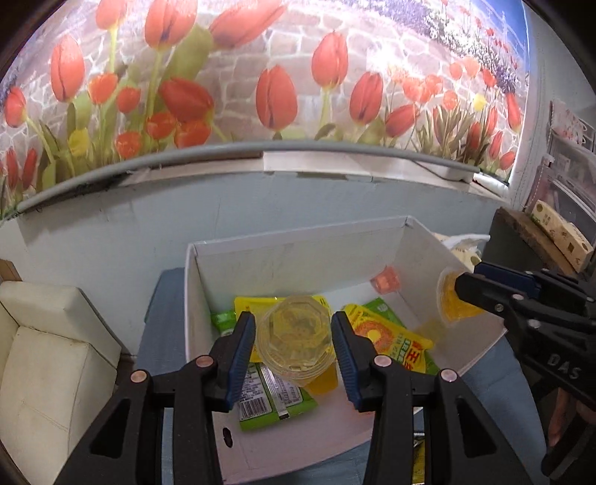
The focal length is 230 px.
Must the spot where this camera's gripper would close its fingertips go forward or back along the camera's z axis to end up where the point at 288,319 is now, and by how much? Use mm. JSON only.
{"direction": "back", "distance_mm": 29}

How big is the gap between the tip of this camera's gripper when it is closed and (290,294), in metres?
0.173

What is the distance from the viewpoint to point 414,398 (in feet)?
0.201

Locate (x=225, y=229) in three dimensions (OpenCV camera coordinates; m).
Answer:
(-0.126, -0.053, 0.409)

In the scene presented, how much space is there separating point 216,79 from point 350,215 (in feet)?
1.094

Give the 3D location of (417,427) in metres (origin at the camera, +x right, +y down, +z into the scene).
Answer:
(0.138, 0.190, 0.176)

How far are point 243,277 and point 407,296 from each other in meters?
0.242

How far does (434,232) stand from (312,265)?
0.388m

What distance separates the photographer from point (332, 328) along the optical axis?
0.107m

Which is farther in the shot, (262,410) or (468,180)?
(468,180)

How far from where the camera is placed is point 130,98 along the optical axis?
20.4 cm

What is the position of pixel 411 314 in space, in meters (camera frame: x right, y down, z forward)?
(0.176, 0.084, 0.304)

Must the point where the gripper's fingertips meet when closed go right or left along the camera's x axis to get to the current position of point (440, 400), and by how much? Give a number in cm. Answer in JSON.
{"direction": "right", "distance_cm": 4.8}

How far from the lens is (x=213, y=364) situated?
74 mm

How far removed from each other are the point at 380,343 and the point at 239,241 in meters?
0.189

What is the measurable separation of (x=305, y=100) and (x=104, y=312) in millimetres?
755

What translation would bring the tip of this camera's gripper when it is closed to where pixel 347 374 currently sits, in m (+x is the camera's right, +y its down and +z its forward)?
(0.021, 0.010, -0.051)

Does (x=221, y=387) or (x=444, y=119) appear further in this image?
(x=444, y=119)

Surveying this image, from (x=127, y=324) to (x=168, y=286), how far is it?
0.419 meters

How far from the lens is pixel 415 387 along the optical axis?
0.064m

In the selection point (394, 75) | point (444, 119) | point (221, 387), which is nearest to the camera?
point (221, 387)

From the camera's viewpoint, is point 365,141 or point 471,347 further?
point 365,141

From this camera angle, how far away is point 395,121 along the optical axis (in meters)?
0.321

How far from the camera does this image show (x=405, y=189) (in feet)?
1.336

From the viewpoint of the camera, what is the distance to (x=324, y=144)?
33.0cm

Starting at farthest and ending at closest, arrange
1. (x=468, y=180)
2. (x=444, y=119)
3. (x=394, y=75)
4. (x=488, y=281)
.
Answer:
(x=468, y=180), (x=444, y=119), (x=394, y=75), (x=488, y=281)

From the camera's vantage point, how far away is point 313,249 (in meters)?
0.265
